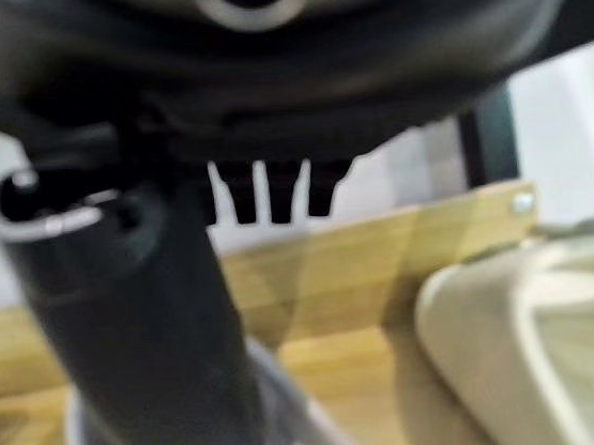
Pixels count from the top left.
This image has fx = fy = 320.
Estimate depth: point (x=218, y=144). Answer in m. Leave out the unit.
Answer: 0.065
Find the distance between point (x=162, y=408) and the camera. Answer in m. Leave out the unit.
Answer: 0.074
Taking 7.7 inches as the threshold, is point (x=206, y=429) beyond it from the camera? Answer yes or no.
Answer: no
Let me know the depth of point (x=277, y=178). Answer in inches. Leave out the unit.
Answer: 4.5
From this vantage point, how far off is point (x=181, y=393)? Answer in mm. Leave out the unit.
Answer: 75
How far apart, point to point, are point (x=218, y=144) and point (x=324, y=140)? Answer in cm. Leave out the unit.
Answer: 2.2
